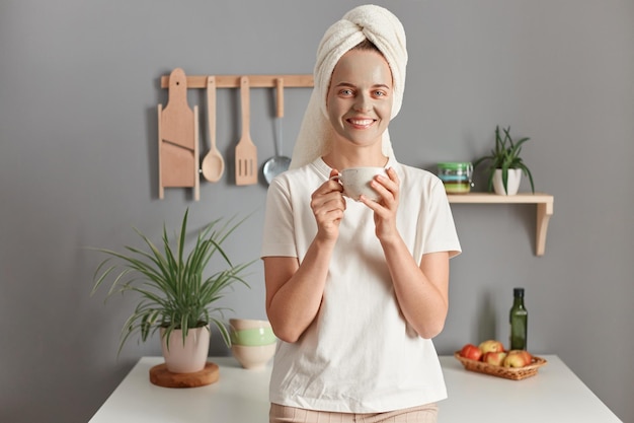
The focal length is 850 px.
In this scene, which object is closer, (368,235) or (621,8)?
(368,235)

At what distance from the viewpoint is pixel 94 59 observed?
2471mm

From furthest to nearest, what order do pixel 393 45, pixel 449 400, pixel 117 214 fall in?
pixel 117 214, pixel 449 400, pixel 393 45

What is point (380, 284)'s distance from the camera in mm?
1497

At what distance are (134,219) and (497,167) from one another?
1063 mm

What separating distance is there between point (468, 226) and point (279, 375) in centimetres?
113

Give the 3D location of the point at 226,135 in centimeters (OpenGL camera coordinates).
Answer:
(-27, 22, -249)

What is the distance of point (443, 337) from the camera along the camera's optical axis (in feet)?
8.31

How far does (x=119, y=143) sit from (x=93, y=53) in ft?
0.88

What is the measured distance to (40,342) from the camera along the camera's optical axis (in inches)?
99.6

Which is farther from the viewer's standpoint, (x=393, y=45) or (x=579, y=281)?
(x=579, y=281)

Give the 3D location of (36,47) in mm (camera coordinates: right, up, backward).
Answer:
(-812, 476, -2469)

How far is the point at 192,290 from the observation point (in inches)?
89.8

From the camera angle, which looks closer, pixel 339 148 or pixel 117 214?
pixel 339 148

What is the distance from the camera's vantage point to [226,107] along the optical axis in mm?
2484

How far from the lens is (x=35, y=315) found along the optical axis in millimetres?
2523

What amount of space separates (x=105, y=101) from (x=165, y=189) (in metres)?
0.31

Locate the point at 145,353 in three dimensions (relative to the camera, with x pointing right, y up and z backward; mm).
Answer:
(-509, -420, -2525)

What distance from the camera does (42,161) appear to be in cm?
250

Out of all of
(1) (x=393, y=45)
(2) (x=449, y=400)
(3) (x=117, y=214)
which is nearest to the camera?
(1) (x=393, y=45)

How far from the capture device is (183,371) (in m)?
2.25

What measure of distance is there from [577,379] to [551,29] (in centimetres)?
99

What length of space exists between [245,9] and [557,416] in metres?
1.39
